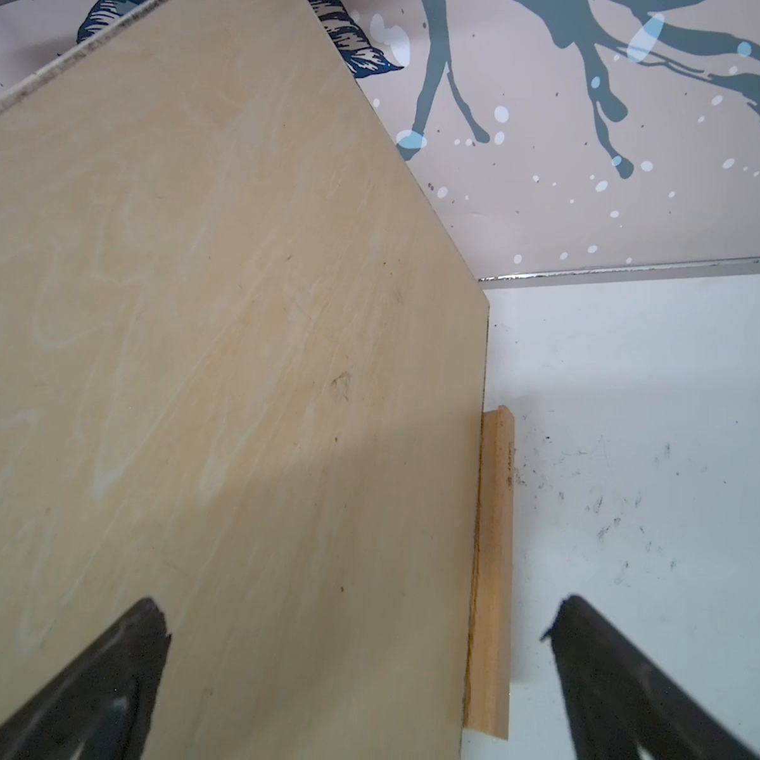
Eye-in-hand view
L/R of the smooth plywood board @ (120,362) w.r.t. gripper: left
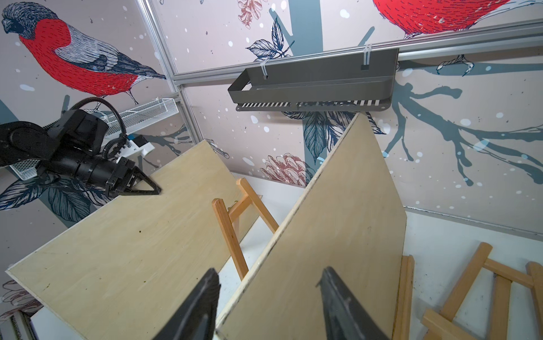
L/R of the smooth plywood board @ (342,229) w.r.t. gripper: right
